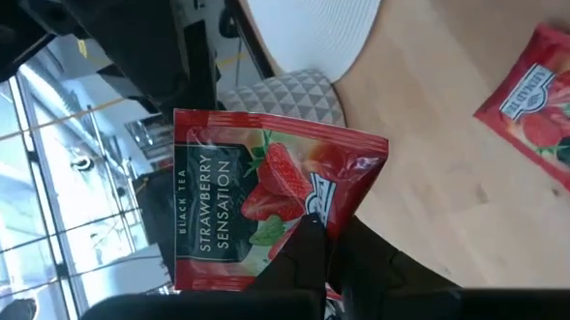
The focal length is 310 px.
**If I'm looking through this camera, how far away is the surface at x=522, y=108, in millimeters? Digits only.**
171

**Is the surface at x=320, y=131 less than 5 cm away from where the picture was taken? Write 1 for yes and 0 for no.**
0

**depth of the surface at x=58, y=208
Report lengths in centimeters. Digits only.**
322

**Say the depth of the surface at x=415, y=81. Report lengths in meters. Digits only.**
0.25

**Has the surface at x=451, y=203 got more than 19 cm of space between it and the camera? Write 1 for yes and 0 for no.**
1

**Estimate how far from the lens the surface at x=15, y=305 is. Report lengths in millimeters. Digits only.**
2861

